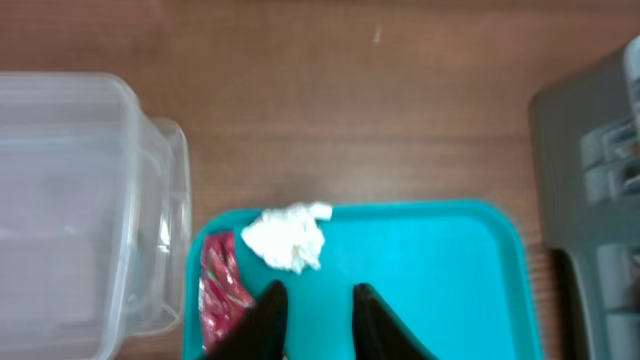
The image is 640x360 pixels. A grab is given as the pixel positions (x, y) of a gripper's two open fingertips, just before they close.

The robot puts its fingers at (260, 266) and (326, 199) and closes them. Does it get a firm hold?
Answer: Yes

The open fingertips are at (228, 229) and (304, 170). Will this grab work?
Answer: No

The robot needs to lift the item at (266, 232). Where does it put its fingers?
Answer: [[287, 283], [288, 198]]

